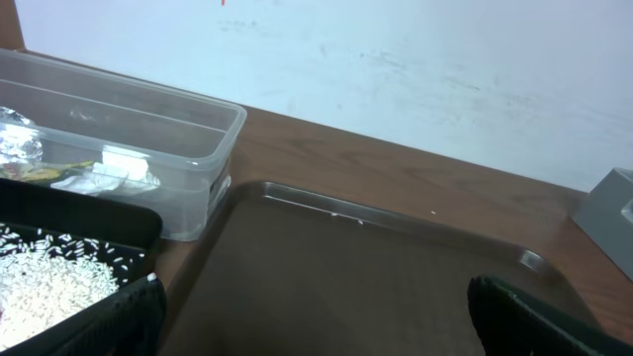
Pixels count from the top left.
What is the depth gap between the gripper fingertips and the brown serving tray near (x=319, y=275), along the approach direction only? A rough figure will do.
17 centimetres forward.
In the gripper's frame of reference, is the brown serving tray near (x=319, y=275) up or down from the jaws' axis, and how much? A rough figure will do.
15 centimetres down.
